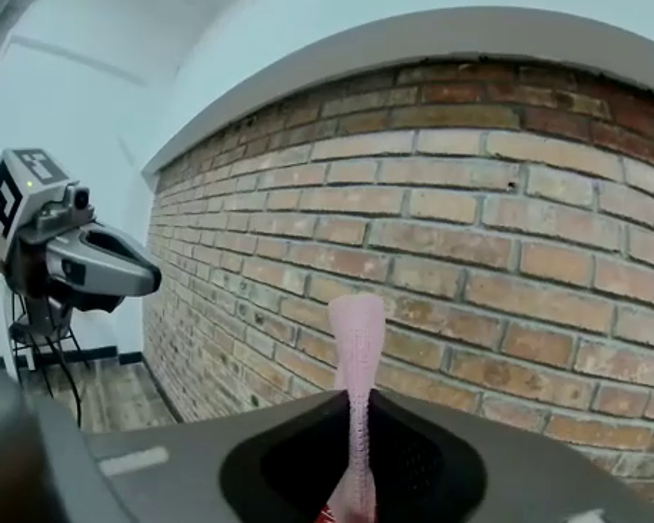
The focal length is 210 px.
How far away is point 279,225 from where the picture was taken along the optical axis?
52.3 cm

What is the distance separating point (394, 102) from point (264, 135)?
15.96 inches

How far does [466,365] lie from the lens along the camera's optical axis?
0.844ft

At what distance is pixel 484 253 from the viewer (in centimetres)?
26.5

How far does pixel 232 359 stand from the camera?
0.60 m

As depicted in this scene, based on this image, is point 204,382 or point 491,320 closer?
point 491,320

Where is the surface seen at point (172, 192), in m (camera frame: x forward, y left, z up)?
(1.138, 0.905, 0.412)

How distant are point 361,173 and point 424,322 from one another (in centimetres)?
29.8

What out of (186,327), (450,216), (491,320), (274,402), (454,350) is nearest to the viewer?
(491,320)

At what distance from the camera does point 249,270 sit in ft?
1.89

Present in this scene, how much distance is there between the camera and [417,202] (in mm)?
335

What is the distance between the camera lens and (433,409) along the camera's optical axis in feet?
0.22

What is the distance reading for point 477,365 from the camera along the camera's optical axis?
247mm

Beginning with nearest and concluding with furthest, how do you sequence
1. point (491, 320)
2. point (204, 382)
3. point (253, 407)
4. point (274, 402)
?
point (491, 320) < point (274, 402) < point (253, 407) < point (204, 382)

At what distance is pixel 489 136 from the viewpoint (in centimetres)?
27.2

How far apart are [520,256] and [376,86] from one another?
0.46 metres

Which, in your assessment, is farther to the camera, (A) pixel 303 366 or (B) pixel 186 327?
(B) pixel 186 327

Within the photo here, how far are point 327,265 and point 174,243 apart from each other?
3.090ft

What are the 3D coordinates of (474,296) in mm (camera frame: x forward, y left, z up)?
(266, -215, -48)

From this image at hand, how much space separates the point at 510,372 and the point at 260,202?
0.66 metres

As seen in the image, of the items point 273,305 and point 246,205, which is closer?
point 273,305

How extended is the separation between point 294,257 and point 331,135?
29.0 centimetres

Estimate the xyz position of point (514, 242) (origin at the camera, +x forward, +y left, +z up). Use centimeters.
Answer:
(24.1, -26.7, 3.5)
